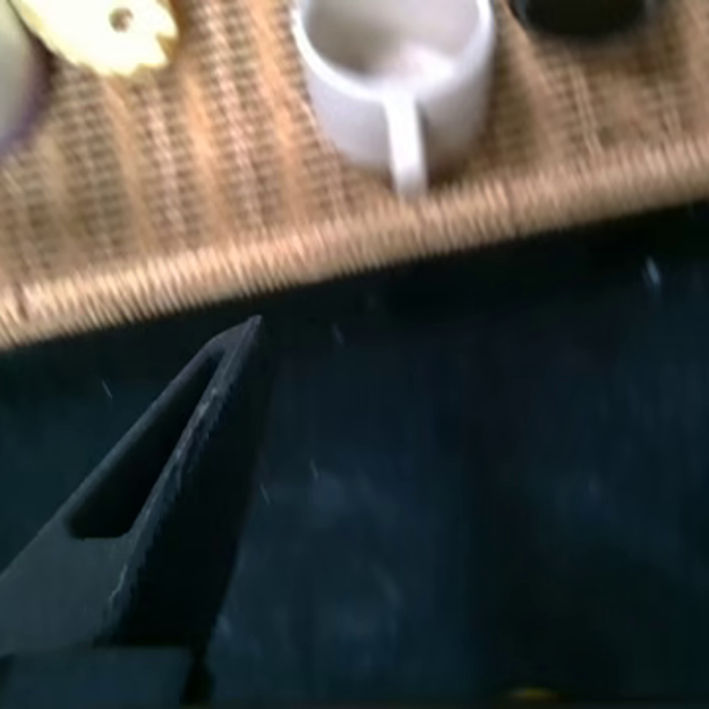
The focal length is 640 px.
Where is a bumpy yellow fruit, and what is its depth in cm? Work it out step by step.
Position in the image: (115, 36)
Opposite edges: (40, 38), (176, 38)
Span in the image = 176 - 40 = 136 px
True span ≈ 4.4 cm
Depth = focal length · true span / span in the image = 640 · 4.4 / 136 = 20.7 cm
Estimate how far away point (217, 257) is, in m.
0.166
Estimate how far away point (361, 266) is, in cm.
23.3
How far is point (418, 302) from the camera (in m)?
0.233
